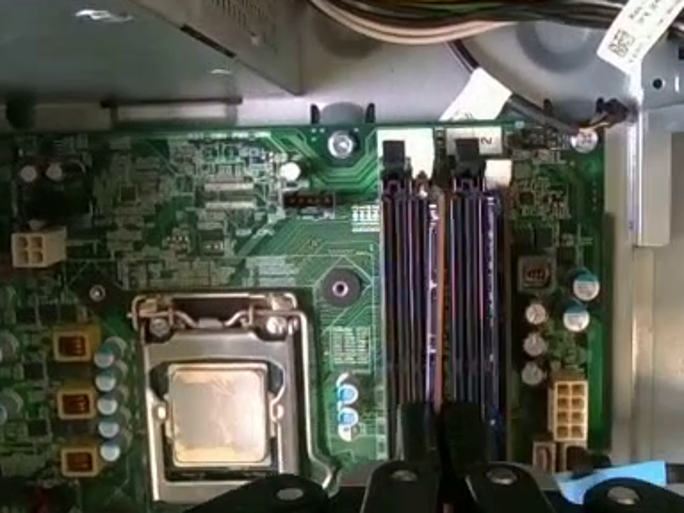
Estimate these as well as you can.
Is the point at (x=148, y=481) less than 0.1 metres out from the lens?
No
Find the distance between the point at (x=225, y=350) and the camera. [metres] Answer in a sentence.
The point at (x=225, y=350) lies at roughly 0.217 metres from the camera.
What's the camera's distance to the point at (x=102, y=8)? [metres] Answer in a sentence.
Seen from the camera, the point at (x=102, y=8) lies at a depth of 0.078 metres.
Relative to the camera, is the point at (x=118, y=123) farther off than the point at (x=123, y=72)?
Yes
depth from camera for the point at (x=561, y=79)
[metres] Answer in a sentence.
The distance from the camera to the point at (x=561, y=79) comes out to 0.212 metres.
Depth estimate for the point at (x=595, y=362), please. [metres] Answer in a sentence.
The estimated depth of the point at (x=595, y=362) from the camera is 0.215 metres.
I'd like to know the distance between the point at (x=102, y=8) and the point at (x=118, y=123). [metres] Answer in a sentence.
distance from the point at (x=102, y=8) to the point at (x=118, y=123) is roughly 0.146 metres
